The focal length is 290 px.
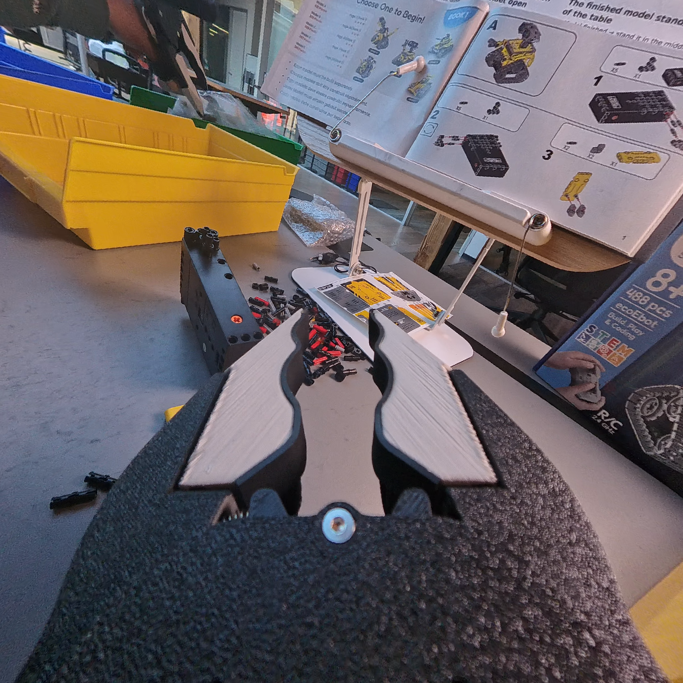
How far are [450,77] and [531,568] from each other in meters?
0.331

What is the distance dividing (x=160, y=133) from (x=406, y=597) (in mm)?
608

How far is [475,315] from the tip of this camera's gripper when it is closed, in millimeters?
395

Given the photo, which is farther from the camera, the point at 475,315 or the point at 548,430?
the point at 475,315

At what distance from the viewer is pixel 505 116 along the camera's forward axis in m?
0.224

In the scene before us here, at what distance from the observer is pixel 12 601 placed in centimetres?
10.9

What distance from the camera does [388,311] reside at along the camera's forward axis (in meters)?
0.359

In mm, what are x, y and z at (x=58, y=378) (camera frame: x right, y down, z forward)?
(-178, 23, 180)

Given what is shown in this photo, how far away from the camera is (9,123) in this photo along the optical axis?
322 millimetres

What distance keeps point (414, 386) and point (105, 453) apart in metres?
0.173

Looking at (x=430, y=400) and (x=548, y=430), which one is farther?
(x=548, y=430)

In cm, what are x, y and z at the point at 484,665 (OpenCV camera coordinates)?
(1.9, 4.3, 3.8)

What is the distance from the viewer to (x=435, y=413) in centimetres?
7.9

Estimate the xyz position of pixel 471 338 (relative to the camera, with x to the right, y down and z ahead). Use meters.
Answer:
(0.184, -0.004, 0.405)

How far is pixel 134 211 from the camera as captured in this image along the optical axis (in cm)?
29.5

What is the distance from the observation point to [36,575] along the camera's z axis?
4.56 inches

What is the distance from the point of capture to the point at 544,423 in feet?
0.997

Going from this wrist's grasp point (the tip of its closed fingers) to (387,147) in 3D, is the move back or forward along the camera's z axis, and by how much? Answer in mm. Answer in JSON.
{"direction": "forward", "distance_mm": 106}

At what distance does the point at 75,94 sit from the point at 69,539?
0.497m

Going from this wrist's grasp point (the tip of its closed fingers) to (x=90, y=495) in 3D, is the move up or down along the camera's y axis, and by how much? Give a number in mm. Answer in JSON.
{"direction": "down", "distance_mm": 88}

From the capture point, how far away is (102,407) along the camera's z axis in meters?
0.175

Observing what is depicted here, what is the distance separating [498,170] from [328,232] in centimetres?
30.8

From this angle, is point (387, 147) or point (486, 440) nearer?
point (486, 440)

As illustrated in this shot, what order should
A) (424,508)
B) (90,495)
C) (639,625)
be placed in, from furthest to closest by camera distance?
1. (639,625)
2. (90,495)
3. (424,508)

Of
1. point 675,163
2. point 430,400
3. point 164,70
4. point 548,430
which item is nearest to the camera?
point 430,400

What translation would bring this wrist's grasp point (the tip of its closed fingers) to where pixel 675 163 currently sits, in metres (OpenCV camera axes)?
(0.222, -0.104, 0.038)

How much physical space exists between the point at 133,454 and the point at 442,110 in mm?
336
